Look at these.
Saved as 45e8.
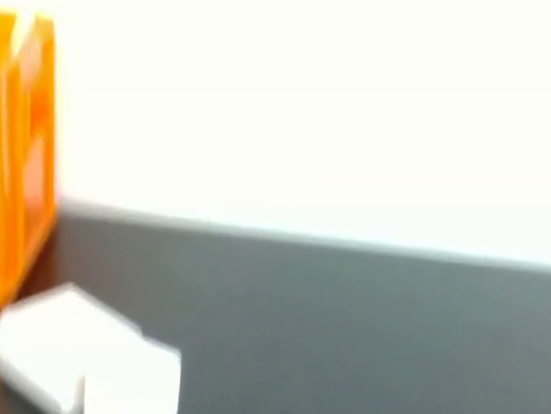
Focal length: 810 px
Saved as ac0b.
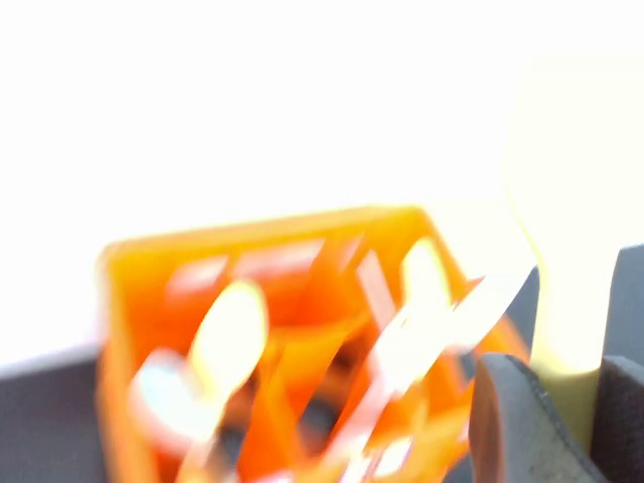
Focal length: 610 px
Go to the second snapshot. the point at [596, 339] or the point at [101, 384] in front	the point at [596, 339]
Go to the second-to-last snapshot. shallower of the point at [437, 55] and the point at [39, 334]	the point at [39, 334]
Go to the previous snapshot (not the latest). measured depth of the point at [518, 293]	57.3 cm
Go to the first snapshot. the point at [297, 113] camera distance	59.1 cm
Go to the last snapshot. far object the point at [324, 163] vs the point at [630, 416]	the point at [324, 163]
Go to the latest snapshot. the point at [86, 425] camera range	41.1 cm
